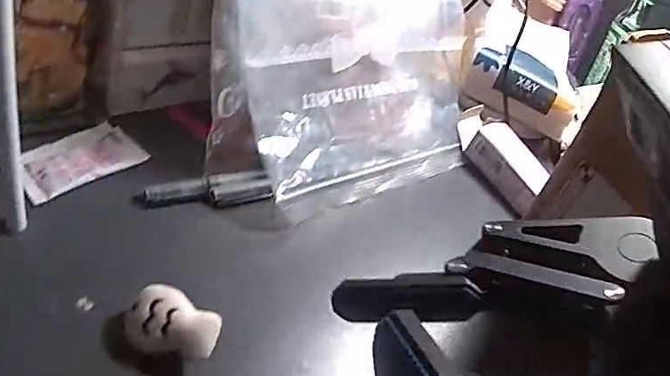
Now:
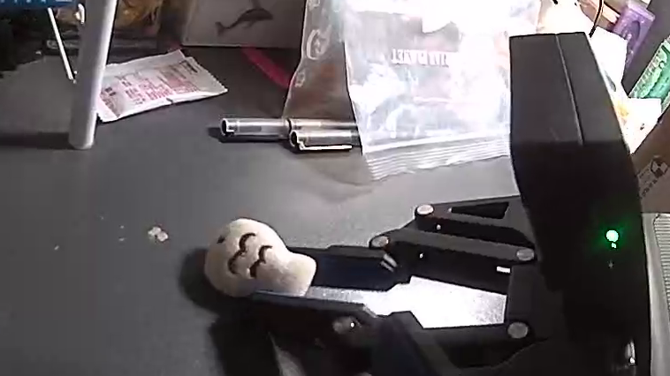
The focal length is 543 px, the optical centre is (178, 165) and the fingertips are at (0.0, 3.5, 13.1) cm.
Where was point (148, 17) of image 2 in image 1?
[74, 95]
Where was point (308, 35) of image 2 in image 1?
[218, 95]
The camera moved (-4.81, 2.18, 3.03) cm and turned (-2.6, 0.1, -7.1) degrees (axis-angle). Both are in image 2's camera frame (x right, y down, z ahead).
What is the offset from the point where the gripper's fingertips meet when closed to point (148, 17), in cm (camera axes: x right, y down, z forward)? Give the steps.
In image 1: (74, 95)
Lens distortion: small
Without the rotation = (74, 95) rotated by (2.6, -0.1, 7.1) degrees = (83, 57)
Disparity in x = 83 - 148 = -65 px
Pixels from centre = 83 - 178 = -95 px
Depth = (focal length · move right - pixels from centre · move ahead) / disparity = (543 · (-4.81) - (-95) · 3.03) / (-65) = (-2611.83 - (-287.85)) / (-65) = -2323.98 / (-65) = 35.8 cm
Right of the camera ≈ -2.0 cm
Down from the camera ≈ -10.0 cm
From the fingertips = (right, down, depth) - fingertips = (-2.0, -10.0, 35.8) - (0.0, 3.5, 13.1) = (-2.0, -13.5, 22.7) cm
Between the fingers? no
